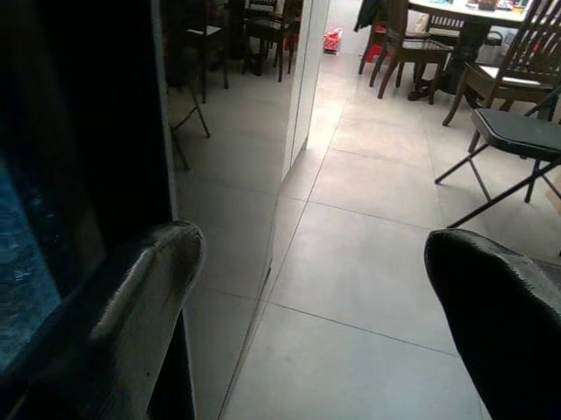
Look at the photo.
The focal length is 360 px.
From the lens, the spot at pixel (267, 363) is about 88.3 centimetres away.
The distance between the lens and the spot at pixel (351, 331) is 98.0 centimetres.
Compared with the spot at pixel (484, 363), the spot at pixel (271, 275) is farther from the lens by 101.7 centimetres.
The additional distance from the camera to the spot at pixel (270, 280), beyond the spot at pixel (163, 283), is 99.8 centimetres.
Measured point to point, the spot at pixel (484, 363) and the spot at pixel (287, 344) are 91.1 centimetres apart.
